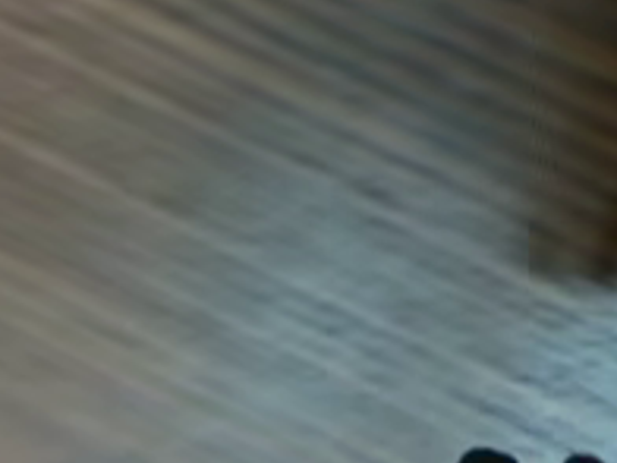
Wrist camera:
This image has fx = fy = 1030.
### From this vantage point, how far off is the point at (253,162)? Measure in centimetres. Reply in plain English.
It's about 11.9 cm away.

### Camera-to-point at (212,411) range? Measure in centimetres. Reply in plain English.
The depth is 13.6 cm.

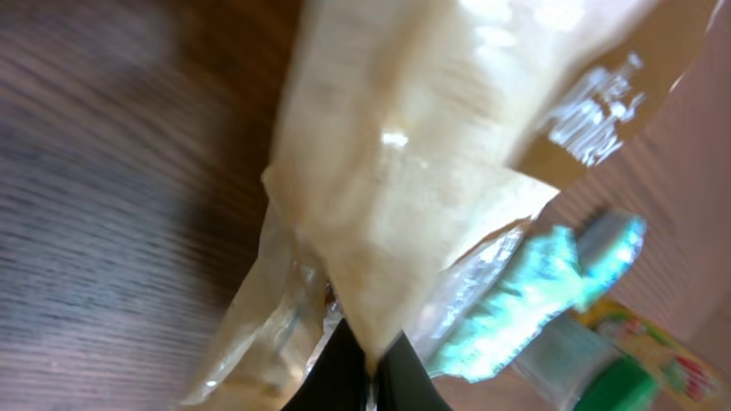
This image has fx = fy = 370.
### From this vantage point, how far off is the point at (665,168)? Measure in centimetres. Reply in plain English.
It's about 31.9 cm away.

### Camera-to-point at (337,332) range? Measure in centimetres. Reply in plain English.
The depth is 8.5 cm.

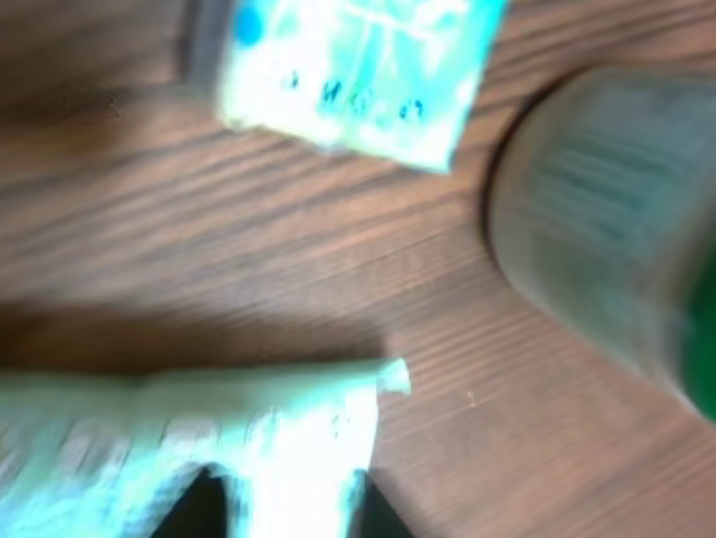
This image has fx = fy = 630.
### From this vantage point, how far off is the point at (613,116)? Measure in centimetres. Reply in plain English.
It's about 13.8 cm away.

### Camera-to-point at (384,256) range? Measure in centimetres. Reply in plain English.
The depth is 15.8 cm.

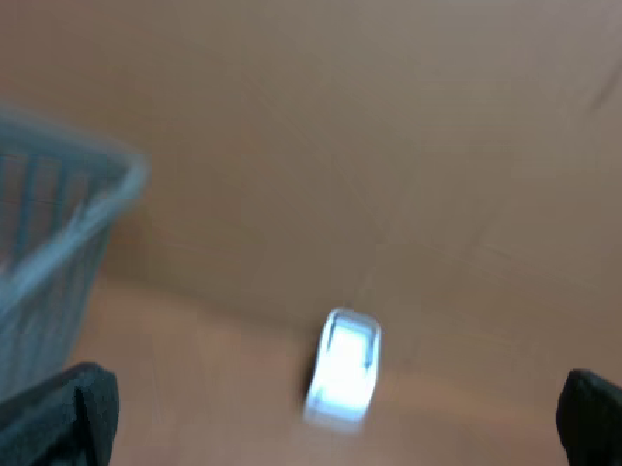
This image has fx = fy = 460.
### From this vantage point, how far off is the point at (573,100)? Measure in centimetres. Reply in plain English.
It's about 60.8 cm away.

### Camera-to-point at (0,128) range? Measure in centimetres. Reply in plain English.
The depth is 51.2 cm.

